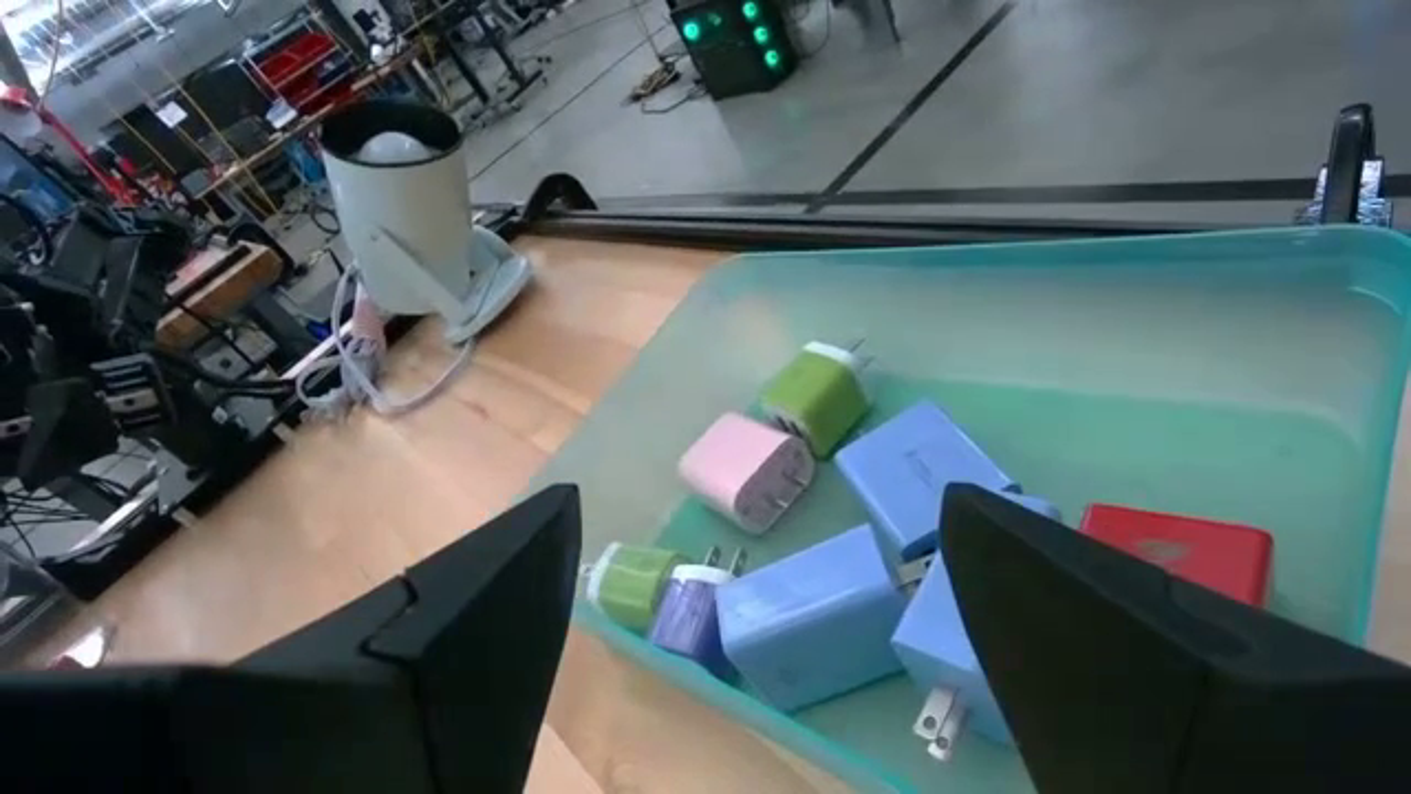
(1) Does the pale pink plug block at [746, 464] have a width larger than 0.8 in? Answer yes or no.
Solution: Yes.
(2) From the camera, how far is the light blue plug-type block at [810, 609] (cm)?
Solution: 21 cm.
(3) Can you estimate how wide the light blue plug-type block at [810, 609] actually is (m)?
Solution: 0.05 m.
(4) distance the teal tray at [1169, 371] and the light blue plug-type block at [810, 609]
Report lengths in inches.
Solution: 6 in.
